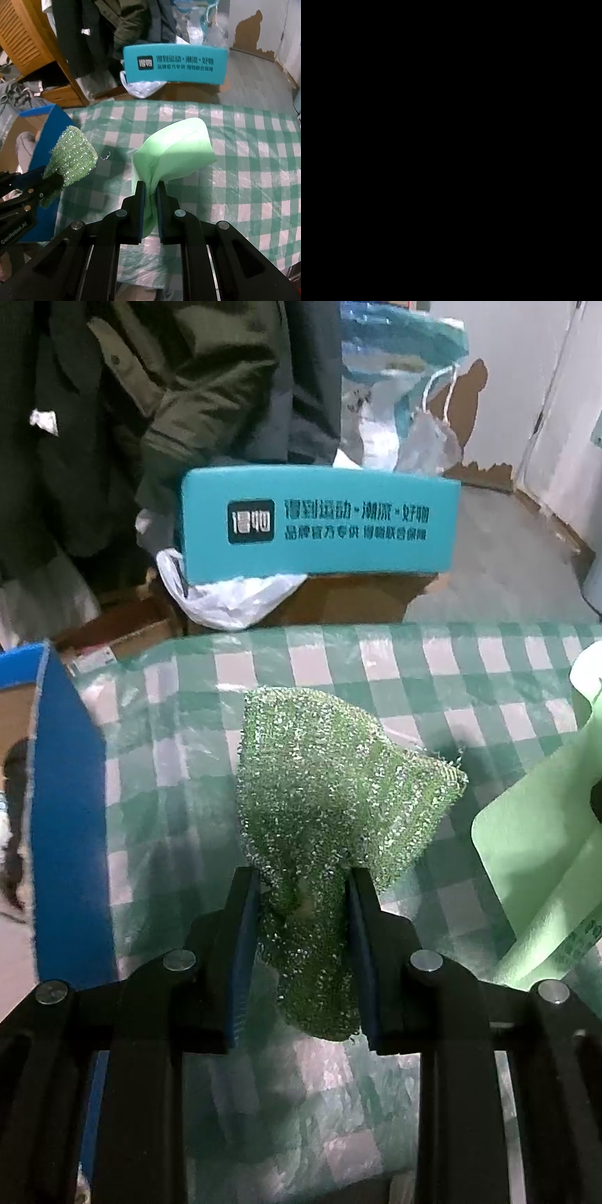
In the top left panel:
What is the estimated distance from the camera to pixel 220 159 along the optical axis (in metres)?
0.27

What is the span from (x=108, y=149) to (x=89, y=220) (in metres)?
0.16

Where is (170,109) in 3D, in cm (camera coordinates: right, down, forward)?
(4.6, -9.4, 31.9)

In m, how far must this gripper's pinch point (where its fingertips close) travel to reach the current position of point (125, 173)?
0.16

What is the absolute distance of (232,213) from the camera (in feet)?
0.73

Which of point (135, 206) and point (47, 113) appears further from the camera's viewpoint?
point (47, 113)

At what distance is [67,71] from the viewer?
0.62 m

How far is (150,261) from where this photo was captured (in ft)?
0.65

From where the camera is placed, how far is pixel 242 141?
27.4 cm

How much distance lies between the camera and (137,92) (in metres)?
0.47

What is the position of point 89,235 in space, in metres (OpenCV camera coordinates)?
(-0.033, 0.046, 0.062)

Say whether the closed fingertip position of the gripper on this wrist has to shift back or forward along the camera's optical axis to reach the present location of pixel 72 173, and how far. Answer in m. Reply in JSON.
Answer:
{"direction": "forward", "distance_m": 0.019}

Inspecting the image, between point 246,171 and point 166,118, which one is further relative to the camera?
point 166,118

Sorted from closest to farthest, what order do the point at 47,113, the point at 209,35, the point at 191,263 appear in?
the point at 191,263
the point at 47,113
the point at 209,35

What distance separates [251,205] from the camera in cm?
22.0

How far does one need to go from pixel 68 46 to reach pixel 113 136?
0.46 m

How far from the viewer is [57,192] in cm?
14.2

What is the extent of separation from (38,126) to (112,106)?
27.9 cm

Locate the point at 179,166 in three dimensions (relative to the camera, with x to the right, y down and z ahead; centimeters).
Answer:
(2.7, 1.5, 13.0)

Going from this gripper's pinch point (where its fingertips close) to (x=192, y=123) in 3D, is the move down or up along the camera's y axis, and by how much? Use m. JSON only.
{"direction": "up", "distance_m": 0.063}

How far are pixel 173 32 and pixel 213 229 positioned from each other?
0.49 metres

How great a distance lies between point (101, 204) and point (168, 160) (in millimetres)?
196

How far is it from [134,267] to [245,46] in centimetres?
186.4

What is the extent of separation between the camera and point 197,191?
256 millimetres

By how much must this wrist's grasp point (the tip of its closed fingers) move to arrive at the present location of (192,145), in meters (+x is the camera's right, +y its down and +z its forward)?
(0.040, -0.040, 0.004)

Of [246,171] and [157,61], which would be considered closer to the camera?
[246,171]

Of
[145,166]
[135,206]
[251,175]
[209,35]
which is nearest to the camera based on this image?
[135,206]
